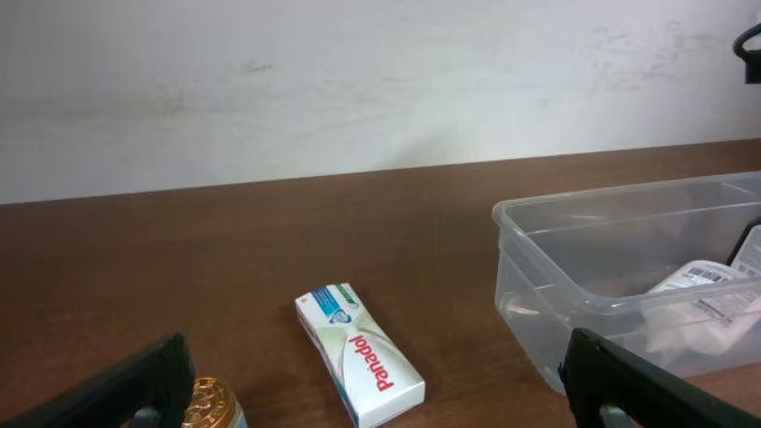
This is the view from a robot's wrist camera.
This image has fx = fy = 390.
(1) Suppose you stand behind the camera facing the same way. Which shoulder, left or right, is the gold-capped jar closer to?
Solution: left
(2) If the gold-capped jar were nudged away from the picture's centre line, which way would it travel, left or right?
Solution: left
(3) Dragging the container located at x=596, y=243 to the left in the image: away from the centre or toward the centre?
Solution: toward the centre
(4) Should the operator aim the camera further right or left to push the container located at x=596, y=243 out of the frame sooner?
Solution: left
